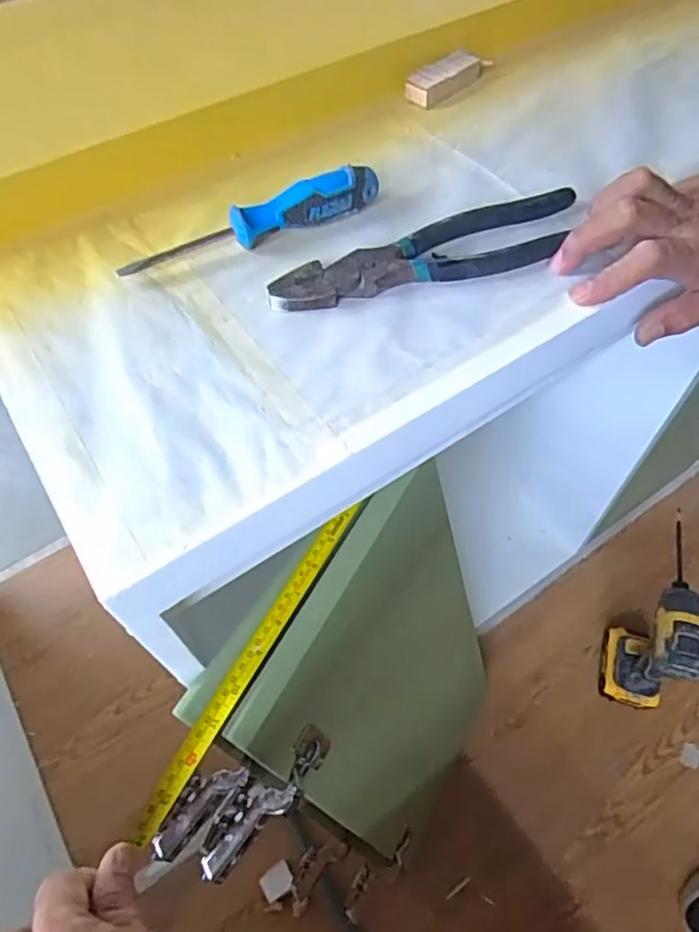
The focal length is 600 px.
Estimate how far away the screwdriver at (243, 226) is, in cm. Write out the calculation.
Edges: (115, 271), (378, 179)
Physical size parallel to the image plane: about 19.4 cm
Size in the image = sqrt((378 - 115)^2 + (271 - 179)^2) = 279 px
Distance from the camera = focal length * physical size / size in the image = 600 * 19.4 / 279 = 41.7 cm
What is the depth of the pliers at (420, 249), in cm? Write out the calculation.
Edges: (269, 301), (567, 232)
Physical size parallel to the image plane: about 21.0 cm
Size in the image = sqrt((567 - 269)^2 + (301 - 232)^2) = 306 px
Distance from the camera = focal length * physical size / size in the image = 600 * 21.0 / 306 = 41.2 cm
